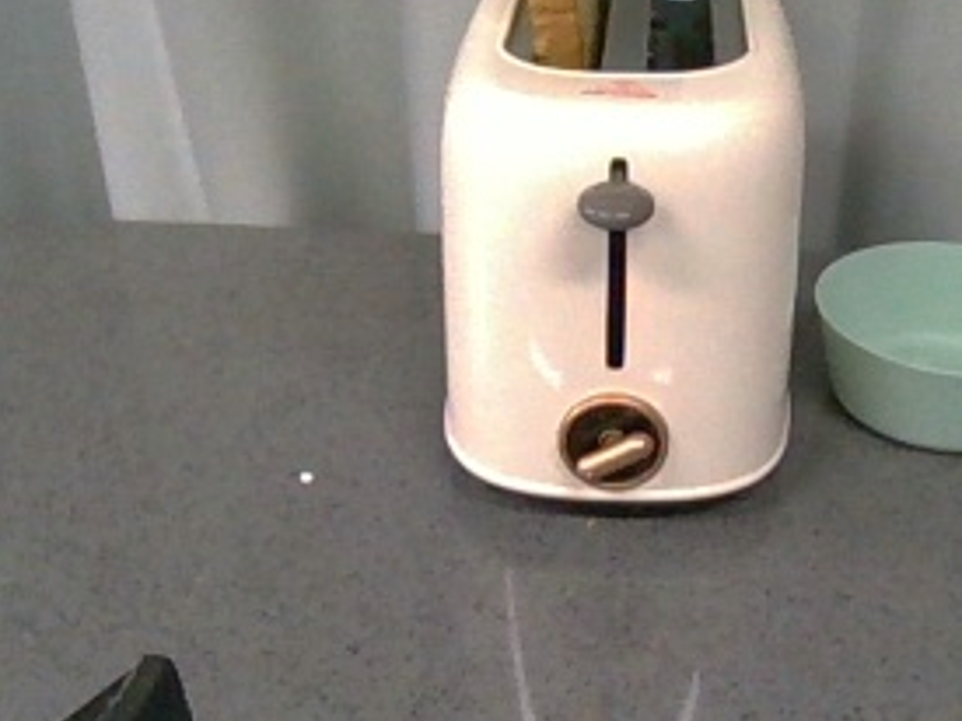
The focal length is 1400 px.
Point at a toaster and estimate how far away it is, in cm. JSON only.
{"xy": [617, 194], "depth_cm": 44.1}
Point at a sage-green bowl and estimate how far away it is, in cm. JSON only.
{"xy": [956, 341], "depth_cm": 65.0}
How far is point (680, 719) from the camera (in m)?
0.444
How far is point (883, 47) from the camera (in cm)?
70.4
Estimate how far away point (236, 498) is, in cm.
54.7
